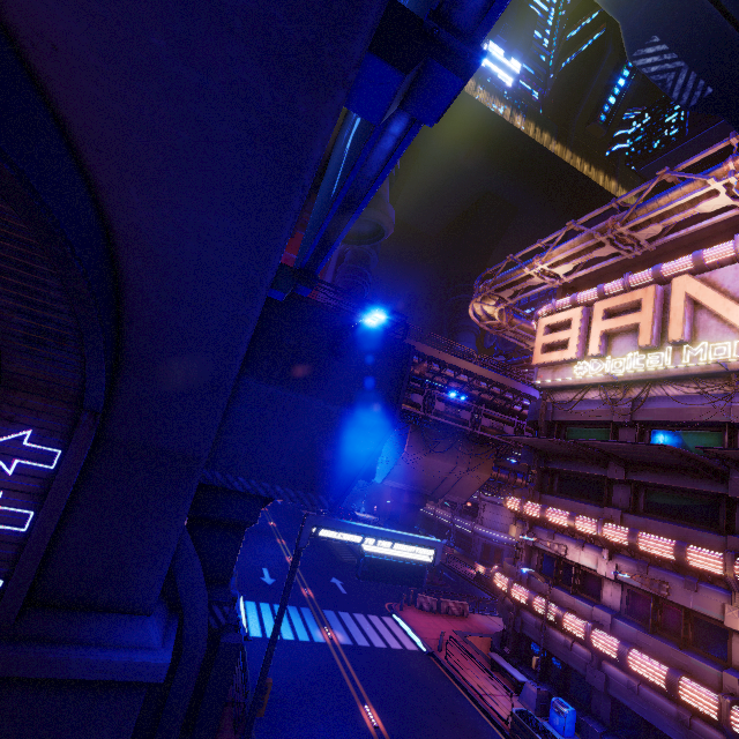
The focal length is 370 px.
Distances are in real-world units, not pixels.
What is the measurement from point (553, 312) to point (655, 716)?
69.0ft

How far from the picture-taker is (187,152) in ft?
12.5

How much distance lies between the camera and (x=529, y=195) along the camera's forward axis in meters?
76.2

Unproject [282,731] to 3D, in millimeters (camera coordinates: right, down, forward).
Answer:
(-3016, 12522, 12781)

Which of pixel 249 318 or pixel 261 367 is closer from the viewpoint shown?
pixel 249 318

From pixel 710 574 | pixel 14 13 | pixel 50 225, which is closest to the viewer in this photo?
pixel 14 13

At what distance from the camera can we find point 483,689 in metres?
17.8

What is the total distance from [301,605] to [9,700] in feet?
57.5

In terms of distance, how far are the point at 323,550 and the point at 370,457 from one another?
93.7 feet

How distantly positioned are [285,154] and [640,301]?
21.8 meters

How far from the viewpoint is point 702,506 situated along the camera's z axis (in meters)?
16.0

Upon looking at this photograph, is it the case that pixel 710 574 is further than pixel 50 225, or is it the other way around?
pixel 710 574

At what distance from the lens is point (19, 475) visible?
8.36m

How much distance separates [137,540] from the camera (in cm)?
909

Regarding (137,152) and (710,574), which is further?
(710,574)

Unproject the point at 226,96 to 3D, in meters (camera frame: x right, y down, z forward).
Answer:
(-1.12, -2.15, 2.91)

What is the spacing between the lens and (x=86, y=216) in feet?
16.5

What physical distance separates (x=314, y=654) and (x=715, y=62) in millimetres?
23411

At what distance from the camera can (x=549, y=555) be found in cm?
2177

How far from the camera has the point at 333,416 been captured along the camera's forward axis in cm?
1130

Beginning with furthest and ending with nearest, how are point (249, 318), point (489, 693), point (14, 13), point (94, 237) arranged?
point (489, 693) → point (249, 318) → point (94, 237) → point (14, 13)

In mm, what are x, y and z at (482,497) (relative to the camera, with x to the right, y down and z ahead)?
(15682, 17773, 51469)

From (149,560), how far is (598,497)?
69.7ft
